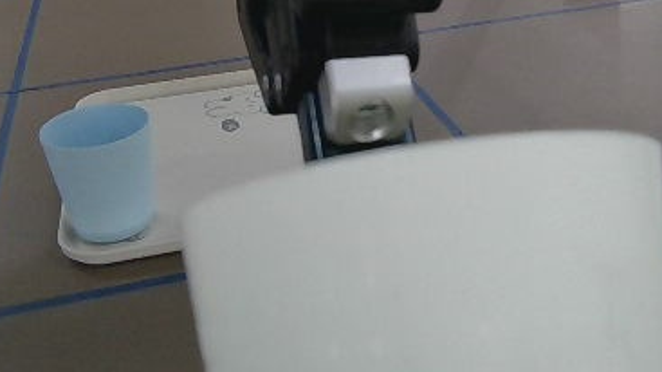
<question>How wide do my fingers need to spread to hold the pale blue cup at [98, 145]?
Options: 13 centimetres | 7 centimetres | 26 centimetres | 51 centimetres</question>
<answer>7 centimetres</answer>
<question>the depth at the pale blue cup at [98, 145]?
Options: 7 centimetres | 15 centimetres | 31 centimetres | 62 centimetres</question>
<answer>62 centimetres</answer>
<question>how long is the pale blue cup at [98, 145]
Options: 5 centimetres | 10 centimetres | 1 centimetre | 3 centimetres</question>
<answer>10 centimetres</answer>
